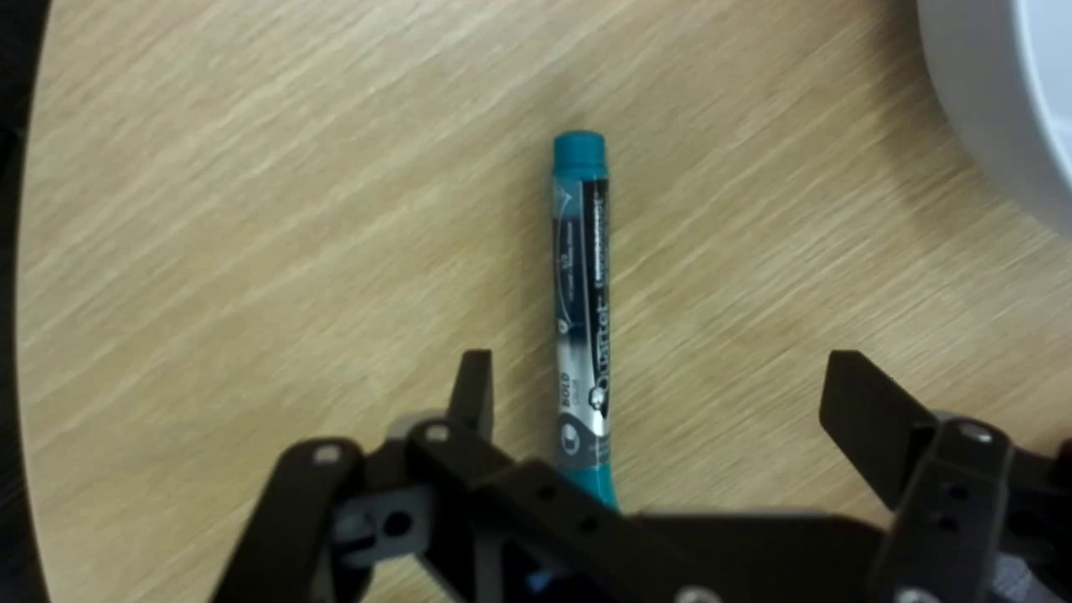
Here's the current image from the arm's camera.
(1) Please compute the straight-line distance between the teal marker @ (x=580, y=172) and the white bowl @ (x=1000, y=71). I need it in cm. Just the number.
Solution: 9.6
